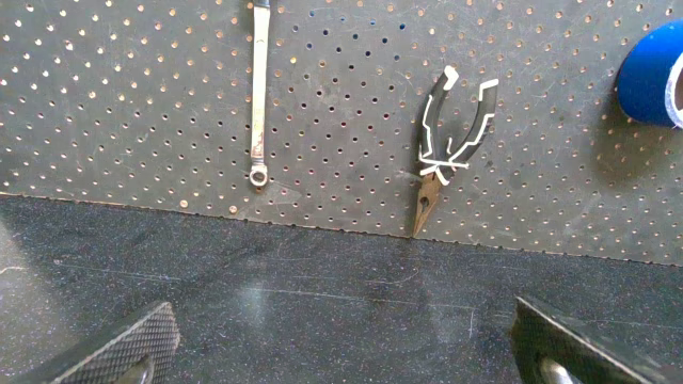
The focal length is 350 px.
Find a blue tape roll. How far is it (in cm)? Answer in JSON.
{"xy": [653, 77], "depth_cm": 27.9}
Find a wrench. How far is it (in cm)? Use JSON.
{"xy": [257, 91], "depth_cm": 31.5}
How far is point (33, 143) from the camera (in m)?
0.343
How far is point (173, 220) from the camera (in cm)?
36.4
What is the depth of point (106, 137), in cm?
34.0
